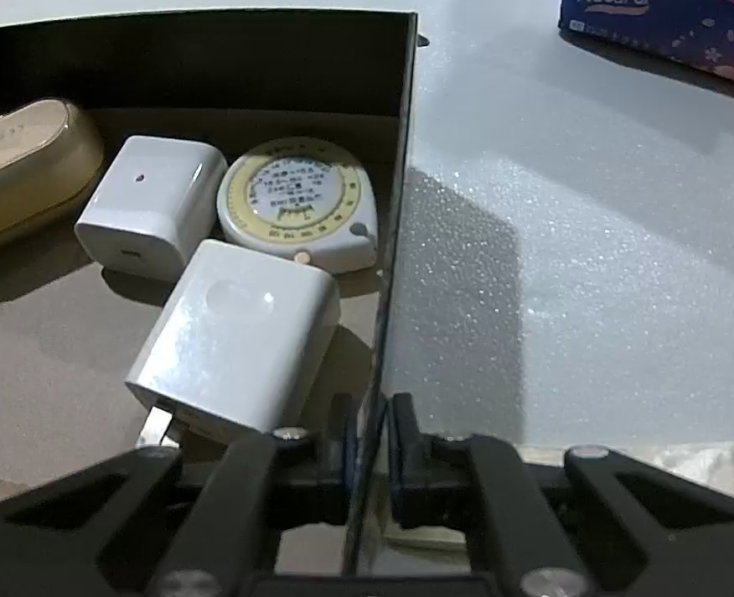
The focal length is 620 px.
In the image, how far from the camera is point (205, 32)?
0.190 m

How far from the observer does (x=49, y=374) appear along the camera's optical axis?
188mm

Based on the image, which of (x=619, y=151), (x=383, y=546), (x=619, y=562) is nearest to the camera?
(x=619, y=562)

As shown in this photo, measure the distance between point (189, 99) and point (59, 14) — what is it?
0.181 m

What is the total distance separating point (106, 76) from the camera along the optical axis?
0.209 m

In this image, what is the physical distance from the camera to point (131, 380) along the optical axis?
15.8 centimetres

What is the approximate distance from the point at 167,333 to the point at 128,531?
0.102 m

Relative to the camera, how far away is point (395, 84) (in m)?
0.199

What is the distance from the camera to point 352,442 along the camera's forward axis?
104mm

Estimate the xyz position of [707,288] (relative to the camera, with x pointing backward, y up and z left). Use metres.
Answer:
(-0.199, 0.002, -0.121)

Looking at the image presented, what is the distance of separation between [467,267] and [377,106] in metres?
0.064

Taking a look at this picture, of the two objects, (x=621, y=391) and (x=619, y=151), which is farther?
(x=619, y=151)

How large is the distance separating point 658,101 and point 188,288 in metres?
0.218

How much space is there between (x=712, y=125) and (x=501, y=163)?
0.356 feet

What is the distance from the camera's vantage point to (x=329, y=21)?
7.12 inches

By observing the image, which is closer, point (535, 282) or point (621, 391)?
point (621, 391)

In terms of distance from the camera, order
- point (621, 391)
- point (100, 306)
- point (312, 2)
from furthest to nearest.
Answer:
1. point (312, 2)
2. point (100, 306)
3. point (621, 391)

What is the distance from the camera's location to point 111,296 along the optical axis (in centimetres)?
20.4

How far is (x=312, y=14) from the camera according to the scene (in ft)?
0.590

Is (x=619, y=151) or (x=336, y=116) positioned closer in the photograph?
(x=336, y=116)

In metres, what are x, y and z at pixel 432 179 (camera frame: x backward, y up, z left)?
(-0.230, 0.045, -0.025)

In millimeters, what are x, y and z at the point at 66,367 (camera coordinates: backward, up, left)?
(-190, -24, 100)

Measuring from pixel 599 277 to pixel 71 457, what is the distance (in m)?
0.182
